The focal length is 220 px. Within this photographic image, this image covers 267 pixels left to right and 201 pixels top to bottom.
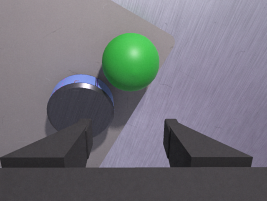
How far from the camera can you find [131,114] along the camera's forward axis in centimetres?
33.1

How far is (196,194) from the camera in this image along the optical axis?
6.6 centimetres

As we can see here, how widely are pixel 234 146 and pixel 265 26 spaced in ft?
0.680

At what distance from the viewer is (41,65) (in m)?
0.278

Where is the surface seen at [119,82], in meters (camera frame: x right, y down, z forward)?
(-0.015, -0.019, 0.237)

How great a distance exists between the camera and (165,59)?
0.295 meters

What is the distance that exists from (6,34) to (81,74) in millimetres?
96

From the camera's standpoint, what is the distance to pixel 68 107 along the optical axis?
0.894ft

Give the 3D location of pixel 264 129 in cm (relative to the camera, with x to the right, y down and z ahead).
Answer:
(22.8, 5.0, 38.2)

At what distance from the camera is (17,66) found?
275mm

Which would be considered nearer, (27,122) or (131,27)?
(131,27)

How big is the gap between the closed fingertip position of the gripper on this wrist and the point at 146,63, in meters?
0.103

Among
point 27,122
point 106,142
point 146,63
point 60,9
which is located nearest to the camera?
point 146,63

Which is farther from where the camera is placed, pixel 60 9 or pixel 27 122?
pixel 27 122

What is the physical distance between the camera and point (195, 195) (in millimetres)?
65

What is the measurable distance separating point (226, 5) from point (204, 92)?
119 mm

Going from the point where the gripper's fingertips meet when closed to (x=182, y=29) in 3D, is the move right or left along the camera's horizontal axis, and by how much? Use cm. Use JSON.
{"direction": "right", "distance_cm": 6.6}

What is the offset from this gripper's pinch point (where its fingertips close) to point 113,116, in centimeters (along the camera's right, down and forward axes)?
(-2.3, 0.0, 14.5)

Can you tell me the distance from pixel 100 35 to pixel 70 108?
0.317 ft

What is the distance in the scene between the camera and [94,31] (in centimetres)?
26.6

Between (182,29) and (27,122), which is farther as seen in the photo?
(27,122)

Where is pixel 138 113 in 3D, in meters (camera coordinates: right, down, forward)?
(0.007, 0.020, 0.333)

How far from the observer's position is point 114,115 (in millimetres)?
329

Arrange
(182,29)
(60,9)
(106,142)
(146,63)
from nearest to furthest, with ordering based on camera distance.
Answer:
(146,63)
(60,9)
(182,29)
(106,142)

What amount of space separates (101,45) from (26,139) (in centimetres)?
18.3

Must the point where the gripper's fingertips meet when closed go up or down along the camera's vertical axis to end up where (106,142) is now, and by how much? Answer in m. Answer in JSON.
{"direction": "down", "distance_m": 0.046}

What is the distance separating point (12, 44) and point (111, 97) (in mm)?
133
